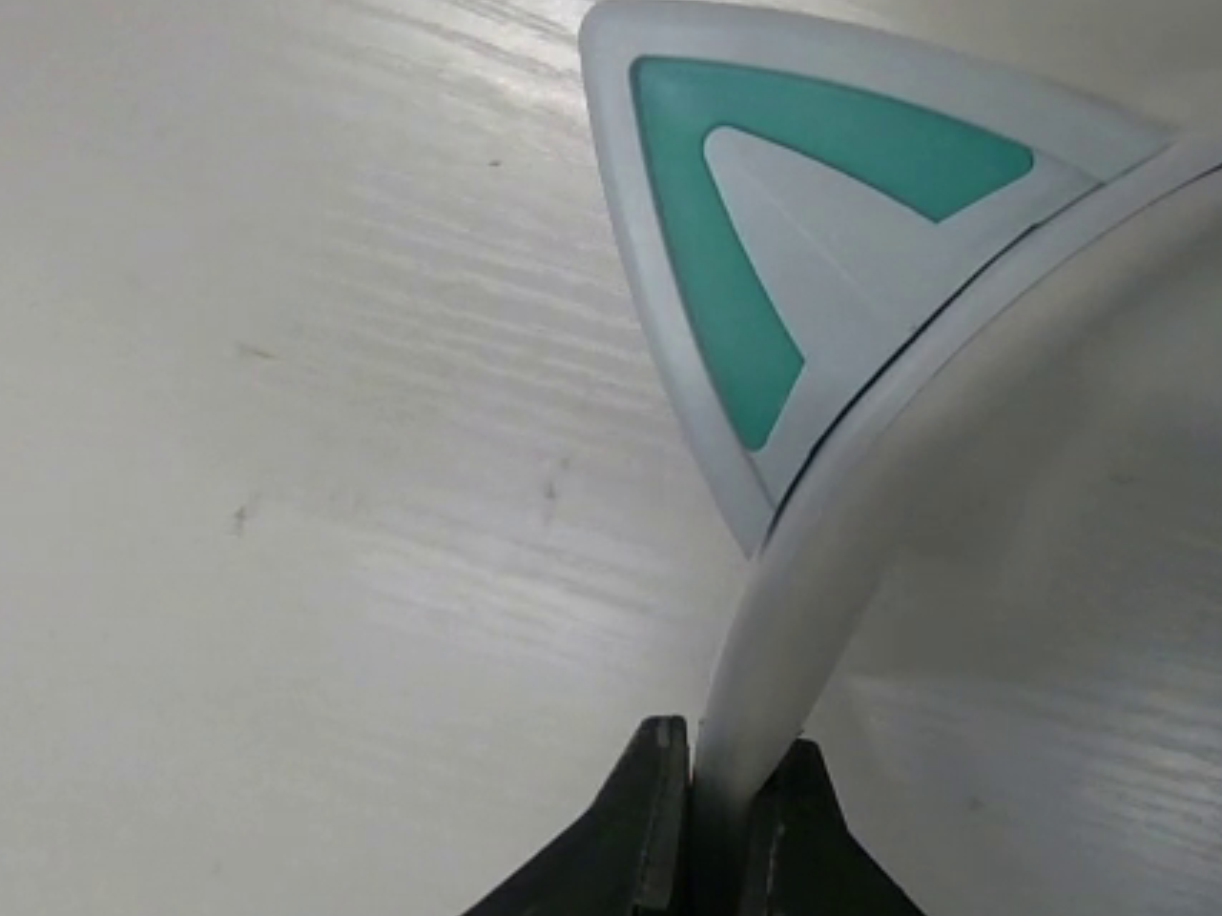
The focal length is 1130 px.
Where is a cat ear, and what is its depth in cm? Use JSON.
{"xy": [814, 181], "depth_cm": 10.2}
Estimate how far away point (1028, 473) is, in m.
0.147
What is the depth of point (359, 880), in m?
0.194
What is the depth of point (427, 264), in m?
0.147
